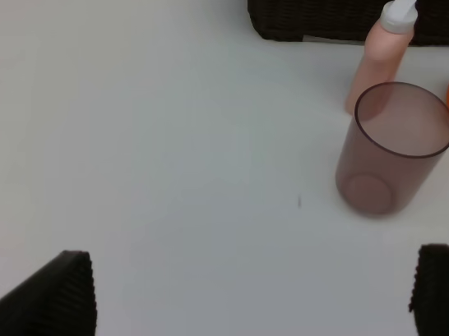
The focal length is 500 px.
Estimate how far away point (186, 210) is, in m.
0.407
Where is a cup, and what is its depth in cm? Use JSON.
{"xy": [401, 132], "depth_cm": 38.0}
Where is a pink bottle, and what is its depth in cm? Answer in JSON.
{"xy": [388, 39], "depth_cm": 40.3}
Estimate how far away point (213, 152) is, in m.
0.442
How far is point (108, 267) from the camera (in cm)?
37.6
